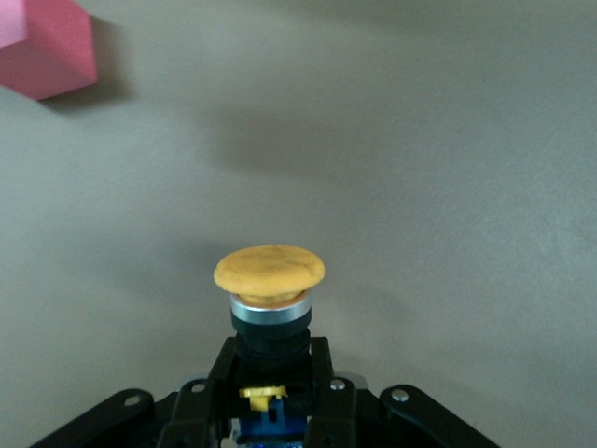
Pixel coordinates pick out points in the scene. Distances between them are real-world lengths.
**Please estimate how far pixel (395, 361) lies from pixel (208, 259).**
Approx. 0.132 meters

**Please estimate how far pixel (151, 405) lies from pixel (158, 306).**
Approx. 0.138 meters

**Please estimate how far pixel (130, 124) lies from pixel (463, 42).**
Approx. 0.225 meters

**how far away is pixel (158, 306) from the camera in this shot**
Approx. 0.240 meters

**So which is further, pixel (208, 259) or pixel (151, 405)?**
Pixel (208, 259)

**How much further from the camera does pixel (130, 124) appear to be than pixel (463, 42)?**
Approx. 0.038 meters

**What is the depth value of pixel (142, 348)?**
Approx. 0.239 meters

